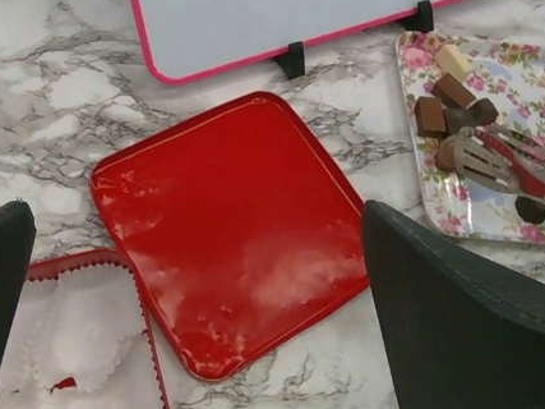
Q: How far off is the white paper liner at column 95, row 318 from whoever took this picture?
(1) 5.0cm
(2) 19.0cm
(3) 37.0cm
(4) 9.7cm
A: (3)
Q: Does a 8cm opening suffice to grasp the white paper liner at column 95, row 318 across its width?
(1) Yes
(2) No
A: (1)
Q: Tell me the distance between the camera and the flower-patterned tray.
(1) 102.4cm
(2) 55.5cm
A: (2)
